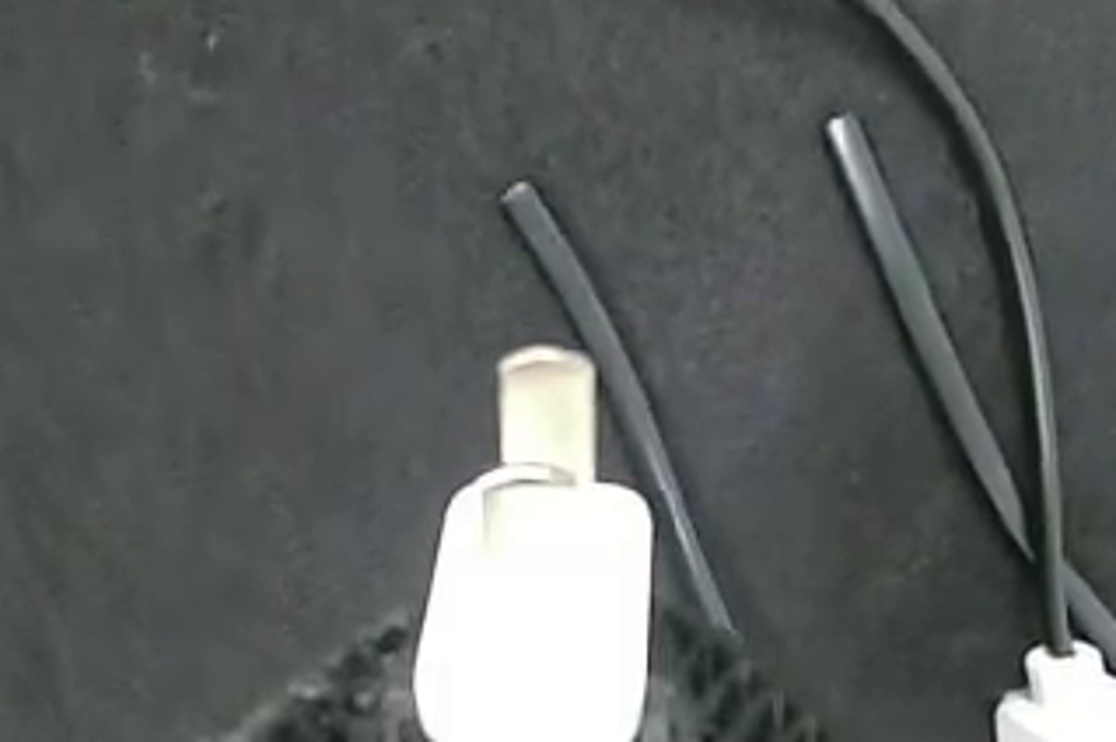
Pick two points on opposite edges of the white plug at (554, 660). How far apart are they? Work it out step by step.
Physical span ≈ 1.7 cm
Opposite edges: (422, 638), (647, 676)
Span in pixels = √((647 − 422)² + (676 − 638)²) = 228 px
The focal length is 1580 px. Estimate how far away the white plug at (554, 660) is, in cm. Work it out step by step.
Distance from the camera = focal length × physical span ÷ span in pixels = 1580 × 1.7 ÷ 228 = 11.8 cm
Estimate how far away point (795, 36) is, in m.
0.21
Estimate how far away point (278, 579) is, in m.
0.20
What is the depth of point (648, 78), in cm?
20.4
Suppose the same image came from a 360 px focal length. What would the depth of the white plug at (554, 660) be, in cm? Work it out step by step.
Distance from the camera = focal length × physical span ÷ span in pixels = 360 × 1.7 ÷ 228 = 2.7 cm
